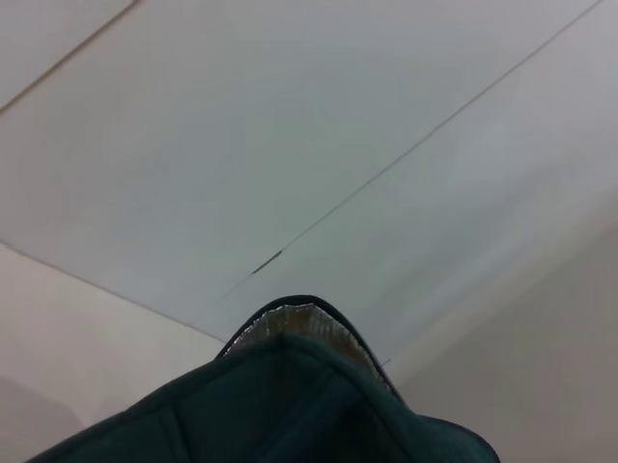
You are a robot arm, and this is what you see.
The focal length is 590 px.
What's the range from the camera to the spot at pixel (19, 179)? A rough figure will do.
about 42 cm
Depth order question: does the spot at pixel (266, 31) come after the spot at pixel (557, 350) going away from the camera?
no
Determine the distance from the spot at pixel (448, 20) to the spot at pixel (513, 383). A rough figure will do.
about 125 cm
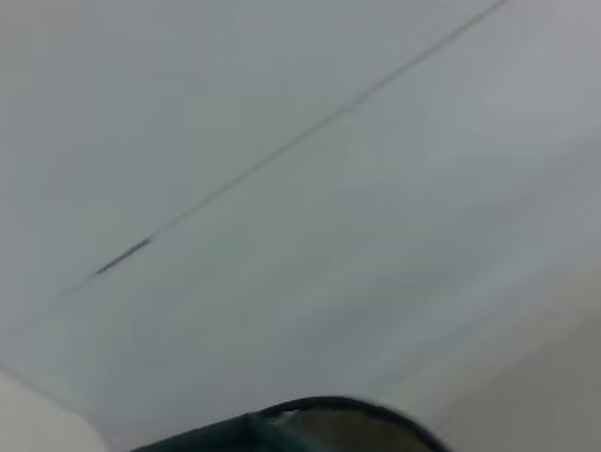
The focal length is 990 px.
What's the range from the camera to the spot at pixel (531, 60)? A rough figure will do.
about 79 cm
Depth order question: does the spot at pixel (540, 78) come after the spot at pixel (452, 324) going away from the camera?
no
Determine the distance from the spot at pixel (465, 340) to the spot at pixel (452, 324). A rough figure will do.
about 11 cm
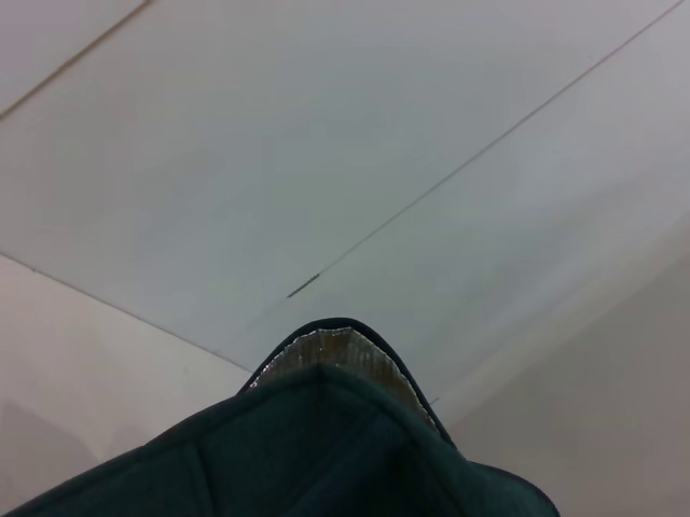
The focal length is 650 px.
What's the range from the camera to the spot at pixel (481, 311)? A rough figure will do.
about 109 cm
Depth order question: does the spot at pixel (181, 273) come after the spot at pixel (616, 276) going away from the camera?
no
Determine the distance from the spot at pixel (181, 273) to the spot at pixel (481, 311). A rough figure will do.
about 64 cm
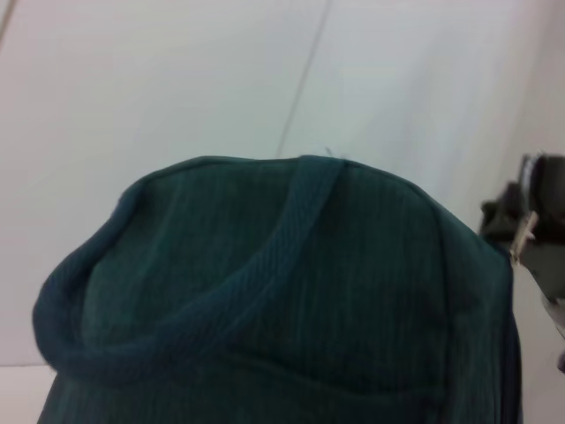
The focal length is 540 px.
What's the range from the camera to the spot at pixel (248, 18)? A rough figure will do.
about 59 cm
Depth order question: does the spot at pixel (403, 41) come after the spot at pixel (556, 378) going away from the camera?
no
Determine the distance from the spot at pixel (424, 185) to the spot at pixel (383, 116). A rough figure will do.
about 28 cm
